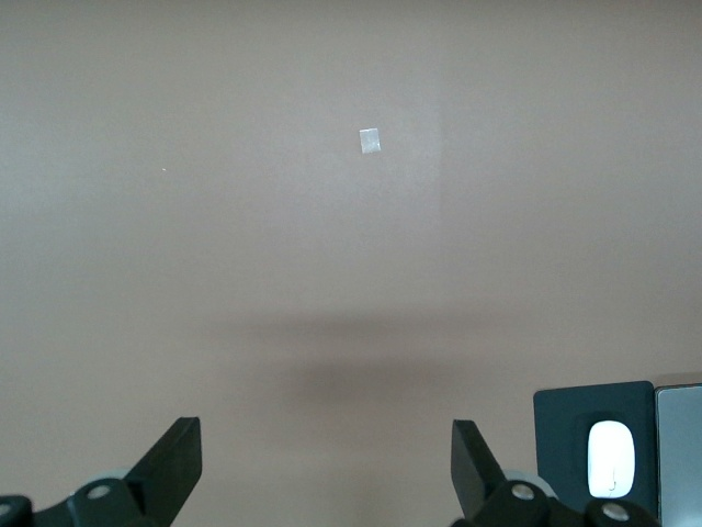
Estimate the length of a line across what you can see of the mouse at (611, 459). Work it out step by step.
Actual size ~ 5.9 cm
Endpoints: (588, 459), (634, 459)
Size in pixels = 634 - 588 = 46 px
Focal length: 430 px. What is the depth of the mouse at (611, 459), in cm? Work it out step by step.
Distance from the camera = focal length * actual size / size in pixels = 430 * 5.9 / 46 = 55.2 cm
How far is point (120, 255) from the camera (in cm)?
58.7
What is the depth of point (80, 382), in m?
0.61
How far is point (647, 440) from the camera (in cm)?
57.8
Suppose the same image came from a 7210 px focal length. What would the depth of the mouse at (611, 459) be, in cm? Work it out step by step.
Distance from the camera = focal length * actual size / size in pixels = 7210 * 5.9 / 46 = 924.8 cm
